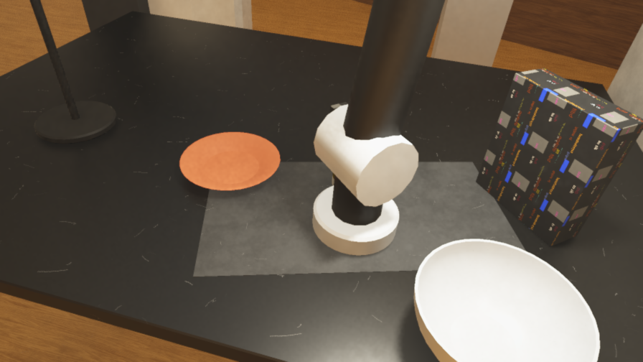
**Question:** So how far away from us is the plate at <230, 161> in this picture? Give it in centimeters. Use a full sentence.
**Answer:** Relative to the camera, the plate at <230, 161> sits at a depth of 73.3 centimeters.

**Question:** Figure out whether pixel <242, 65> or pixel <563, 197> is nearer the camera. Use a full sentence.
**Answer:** In the comparison between pixel <563, 197> and pixel <242, 65>, the closer to the camera is pixel <563, 197>.

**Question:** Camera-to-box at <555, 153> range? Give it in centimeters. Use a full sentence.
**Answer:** The depth at the box at <555, 153> is 58.0 centimeters.

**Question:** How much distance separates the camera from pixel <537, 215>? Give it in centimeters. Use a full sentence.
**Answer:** The depth at pixel <537, 215> is 63.1 centimeters.

